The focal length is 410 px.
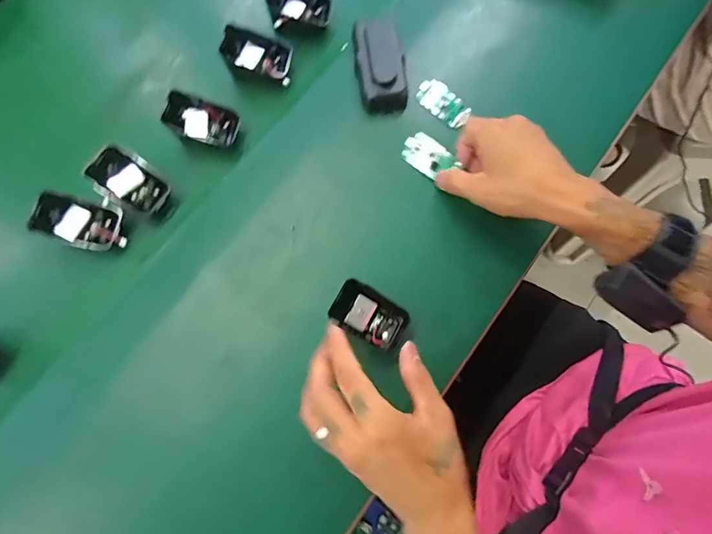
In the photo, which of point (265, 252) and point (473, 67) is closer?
point (265, 252)

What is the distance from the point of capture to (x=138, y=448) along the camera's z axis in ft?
2.654

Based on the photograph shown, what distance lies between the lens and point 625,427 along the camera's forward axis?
0.365m

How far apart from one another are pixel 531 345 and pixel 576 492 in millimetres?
187

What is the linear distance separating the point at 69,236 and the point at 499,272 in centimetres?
41.8

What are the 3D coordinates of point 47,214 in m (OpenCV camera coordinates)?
(-0.282, -0.047, 0.397)

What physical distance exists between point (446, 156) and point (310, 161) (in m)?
0.148

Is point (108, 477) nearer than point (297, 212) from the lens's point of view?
No

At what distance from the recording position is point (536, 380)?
0.506 metres

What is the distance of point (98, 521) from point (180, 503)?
13.6 cm

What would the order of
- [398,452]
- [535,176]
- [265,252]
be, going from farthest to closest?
[265,252] → [535,176] → [398,452]

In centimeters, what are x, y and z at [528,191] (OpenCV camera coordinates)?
(14.4, -6.2, 33.8)

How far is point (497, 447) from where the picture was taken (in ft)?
1.585

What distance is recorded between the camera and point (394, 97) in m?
0.437

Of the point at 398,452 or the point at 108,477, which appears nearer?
the point at 398,452

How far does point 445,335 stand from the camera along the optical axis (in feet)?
1.397

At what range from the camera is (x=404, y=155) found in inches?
17.09

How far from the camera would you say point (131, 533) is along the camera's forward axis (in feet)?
2.316

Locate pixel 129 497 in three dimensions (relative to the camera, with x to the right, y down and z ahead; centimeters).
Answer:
(-41.0, 42.1, 74.8)

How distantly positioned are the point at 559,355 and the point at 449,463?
1.002 ft

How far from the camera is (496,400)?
1.678ft

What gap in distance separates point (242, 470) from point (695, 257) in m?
0.889

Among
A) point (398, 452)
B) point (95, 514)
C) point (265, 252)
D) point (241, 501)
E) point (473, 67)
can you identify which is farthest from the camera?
point (241, 501)
